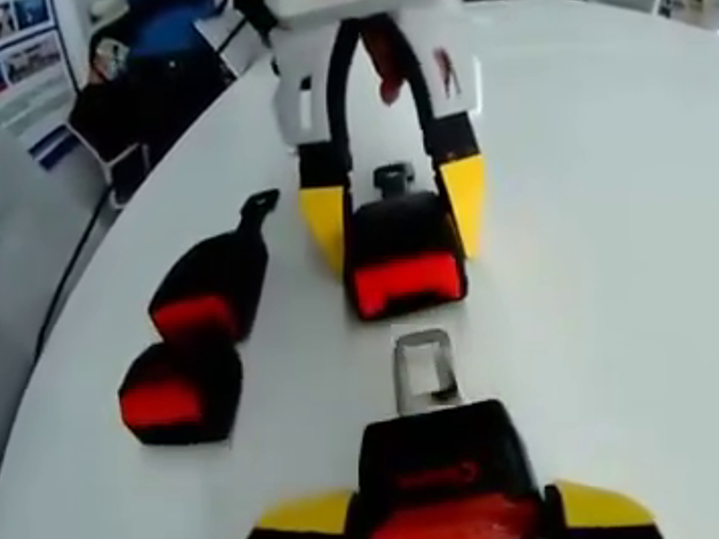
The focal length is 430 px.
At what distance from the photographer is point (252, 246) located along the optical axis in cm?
23.0

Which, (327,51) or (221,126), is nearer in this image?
(327,51)

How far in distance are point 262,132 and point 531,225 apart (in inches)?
13.70

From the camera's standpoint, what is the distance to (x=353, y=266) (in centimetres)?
18.1

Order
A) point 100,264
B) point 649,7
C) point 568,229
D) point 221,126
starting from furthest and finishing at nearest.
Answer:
point 649,7
point 221,126
point 100,264
point 568,229

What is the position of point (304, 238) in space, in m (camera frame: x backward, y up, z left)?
(-0.261, 0.019, 0.034)

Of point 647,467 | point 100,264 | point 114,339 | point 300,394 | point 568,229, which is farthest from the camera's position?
point 100,264

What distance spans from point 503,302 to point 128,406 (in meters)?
0.168

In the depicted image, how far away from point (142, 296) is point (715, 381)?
12.64 inches

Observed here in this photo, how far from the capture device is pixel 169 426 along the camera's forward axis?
15.1 cm

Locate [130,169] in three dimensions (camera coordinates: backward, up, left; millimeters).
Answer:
(-1662, 447, 1025)

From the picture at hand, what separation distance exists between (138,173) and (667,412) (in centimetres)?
195.5

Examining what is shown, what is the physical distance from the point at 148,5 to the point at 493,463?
133.5cm

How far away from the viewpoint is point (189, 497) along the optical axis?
144 mm

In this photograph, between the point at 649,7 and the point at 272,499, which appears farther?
the point at 649,7

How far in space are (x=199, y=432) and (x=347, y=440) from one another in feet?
0.195

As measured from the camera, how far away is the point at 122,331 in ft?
0.795

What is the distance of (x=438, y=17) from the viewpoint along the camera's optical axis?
0.551ft

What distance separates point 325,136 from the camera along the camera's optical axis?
19.1 cm

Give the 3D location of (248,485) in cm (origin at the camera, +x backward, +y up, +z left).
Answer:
(-14.3, -7.9, 4.5)

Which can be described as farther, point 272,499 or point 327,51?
point 327,51

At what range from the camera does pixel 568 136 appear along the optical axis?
29.3 cm

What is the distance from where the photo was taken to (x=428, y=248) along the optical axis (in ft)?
0.573
